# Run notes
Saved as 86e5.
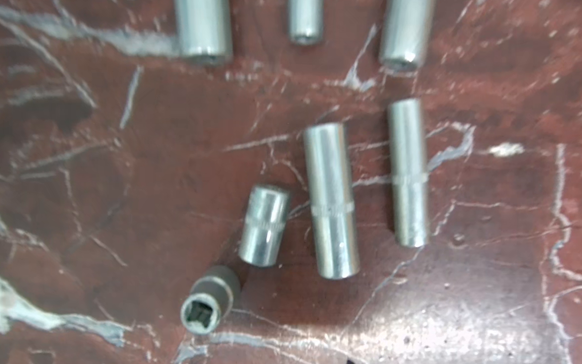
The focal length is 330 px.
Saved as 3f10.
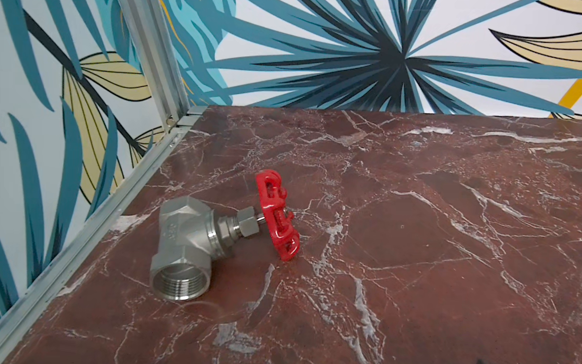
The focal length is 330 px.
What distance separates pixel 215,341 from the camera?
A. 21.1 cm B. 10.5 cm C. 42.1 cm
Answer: A
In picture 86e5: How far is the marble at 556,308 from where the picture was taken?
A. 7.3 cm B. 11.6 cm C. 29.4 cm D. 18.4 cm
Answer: B
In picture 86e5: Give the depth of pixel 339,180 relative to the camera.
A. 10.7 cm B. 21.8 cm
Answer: A
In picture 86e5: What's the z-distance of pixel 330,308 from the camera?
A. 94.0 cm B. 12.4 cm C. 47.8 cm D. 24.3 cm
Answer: B
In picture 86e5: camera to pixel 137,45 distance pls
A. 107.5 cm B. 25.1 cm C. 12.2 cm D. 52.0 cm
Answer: C
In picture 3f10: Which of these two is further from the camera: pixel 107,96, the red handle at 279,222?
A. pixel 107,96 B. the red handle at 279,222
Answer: A
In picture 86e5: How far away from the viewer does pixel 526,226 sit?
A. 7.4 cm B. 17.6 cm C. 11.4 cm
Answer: C
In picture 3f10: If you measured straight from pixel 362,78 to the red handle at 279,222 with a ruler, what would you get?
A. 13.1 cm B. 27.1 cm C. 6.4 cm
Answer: B
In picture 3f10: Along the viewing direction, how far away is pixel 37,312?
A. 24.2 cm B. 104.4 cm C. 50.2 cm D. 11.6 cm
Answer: A
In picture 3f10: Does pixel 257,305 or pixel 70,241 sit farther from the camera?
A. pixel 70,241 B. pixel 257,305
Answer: A
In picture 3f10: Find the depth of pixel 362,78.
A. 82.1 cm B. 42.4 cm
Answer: B
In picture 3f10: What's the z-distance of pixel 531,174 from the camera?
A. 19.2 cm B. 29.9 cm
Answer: B
